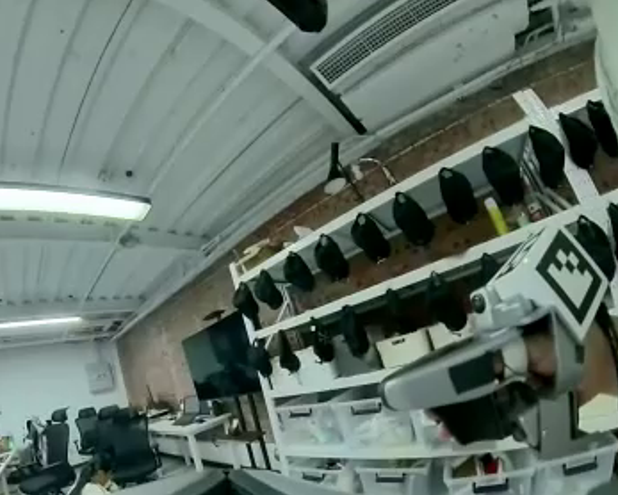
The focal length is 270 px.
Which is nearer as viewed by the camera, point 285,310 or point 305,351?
point 305,351

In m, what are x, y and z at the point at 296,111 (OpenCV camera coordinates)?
(-0.048, -0.985, 2.008)

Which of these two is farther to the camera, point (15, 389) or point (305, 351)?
point (15, 389)

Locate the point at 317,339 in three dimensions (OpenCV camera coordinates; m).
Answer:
(0.063, 0.477, 1.407)

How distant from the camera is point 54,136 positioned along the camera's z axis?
119.4cm

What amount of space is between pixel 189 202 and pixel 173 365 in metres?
2.300

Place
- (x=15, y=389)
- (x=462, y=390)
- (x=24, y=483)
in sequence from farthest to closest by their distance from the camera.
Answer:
(x=15, y=389), (x=24, y=483), (x=462, y=390)

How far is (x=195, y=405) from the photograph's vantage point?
93.90 inches

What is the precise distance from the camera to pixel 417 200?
4.960ft

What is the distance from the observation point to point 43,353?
116.93 inches

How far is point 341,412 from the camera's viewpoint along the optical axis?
1.314 metres

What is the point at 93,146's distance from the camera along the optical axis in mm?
1430

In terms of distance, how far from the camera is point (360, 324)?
4.341ft

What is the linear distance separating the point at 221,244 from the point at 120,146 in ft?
4.564

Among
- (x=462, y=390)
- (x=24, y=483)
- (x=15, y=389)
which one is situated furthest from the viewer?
(x=15, y=389)

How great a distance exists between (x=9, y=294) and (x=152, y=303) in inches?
80.03

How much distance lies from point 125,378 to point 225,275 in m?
3.511

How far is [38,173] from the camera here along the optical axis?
4.239 feet

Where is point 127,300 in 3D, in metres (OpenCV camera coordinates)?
(-2.883, 0.720, 3.627)

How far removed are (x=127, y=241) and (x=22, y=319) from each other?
7.580 feet

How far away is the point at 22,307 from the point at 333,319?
4.036m

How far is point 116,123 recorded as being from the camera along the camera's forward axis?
1.405 m

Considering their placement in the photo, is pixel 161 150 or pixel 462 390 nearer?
pixel 462 390
